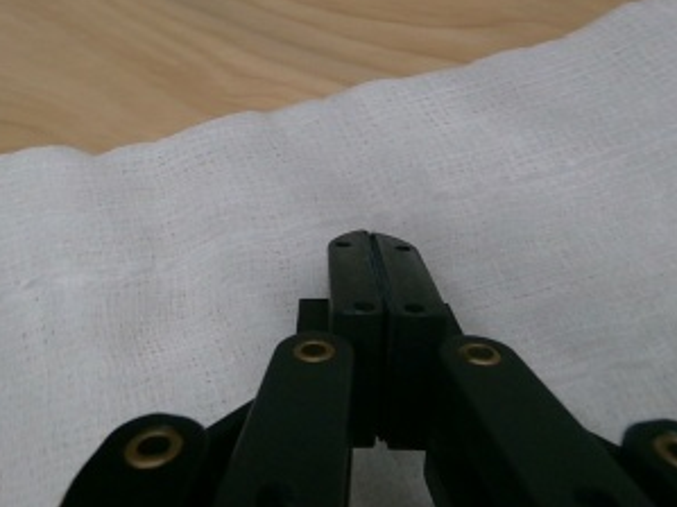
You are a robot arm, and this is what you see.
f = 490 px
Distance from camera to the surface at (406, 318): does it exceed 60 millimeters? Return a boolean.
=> True
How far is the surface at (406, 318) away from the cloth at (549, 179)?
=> Approx. 90 millimeters.
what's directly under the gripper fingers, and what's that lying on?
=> White cloth, on a wood-look surface
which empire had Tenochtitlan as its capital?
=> The Aztec Empire
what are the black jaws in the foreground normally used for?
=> Gripping and picking things up
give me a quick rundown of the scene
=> A black gripper with brass-coloured rings at its joints points into the frame from the bottom, with its jaws together. Beyond it is a white woven fabric with a slightly wavy edge, and a light wood-grain surface shows along the top left. Nothing else is lying on the fabric in view.
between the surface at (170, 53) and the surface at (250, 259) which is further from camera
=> The surface at (170, 53).
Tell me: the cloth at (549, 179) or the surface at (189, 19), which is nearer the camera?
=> The cloth at (549, 179).
